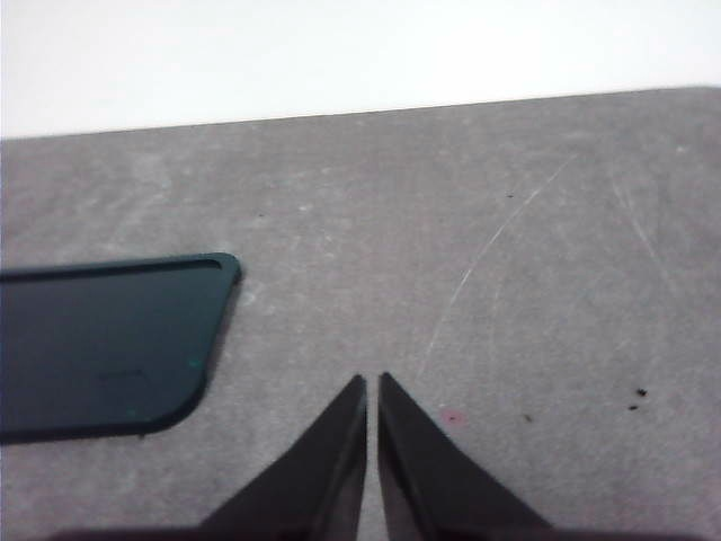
How much space is there between your fingertips and the tray near 106,344? Tell me briefly.
Measured at the fingertips, my distance to the tray near 106,344 is 25.4 centimeters.

